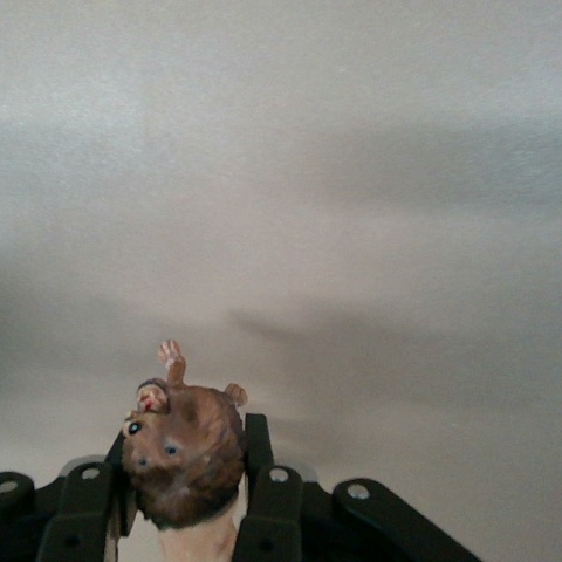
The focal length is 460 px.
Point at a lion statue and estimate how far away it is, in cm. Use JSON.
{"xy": [185, 446], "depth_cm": 11.3}
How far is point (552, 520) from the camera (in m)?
0.224
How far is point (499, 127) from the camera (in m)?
0.178
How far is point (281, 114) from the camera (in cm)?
19.1
